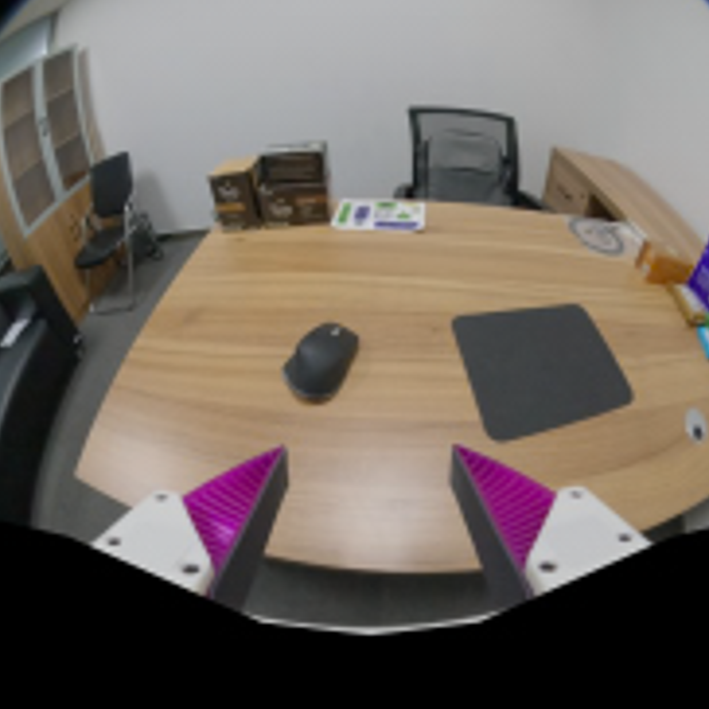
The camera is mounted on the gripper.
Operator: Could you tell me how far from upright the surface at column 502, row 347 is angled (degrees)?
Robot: Approx. 88 degrees
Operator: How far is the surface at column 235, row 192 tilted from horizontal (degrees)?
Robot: Approx. 89 degrees
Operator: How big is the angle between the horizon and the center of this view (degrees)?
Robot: Approx. 51 degrees
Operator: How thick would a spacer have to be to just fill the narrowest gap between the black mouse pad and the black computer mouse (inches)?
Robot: Approx. 6 inches
